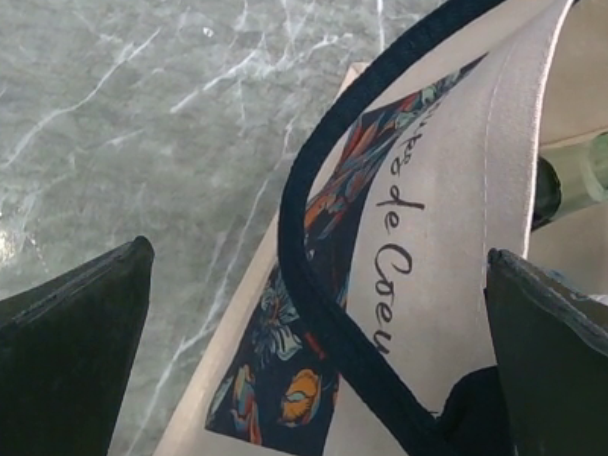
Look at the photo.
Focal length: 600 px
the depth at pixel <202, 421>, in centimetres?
34.8 centimetres

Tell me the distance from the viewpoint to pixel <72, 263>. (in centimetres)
34.8 centimetres

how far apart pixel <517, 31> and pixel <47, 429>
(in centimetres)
20.2 centimetres

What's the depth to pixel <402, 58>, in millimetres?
262 millimetres

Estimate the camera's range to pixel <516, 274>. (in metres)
0.122 metres

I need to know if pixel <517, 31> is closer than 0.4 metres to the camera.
yep

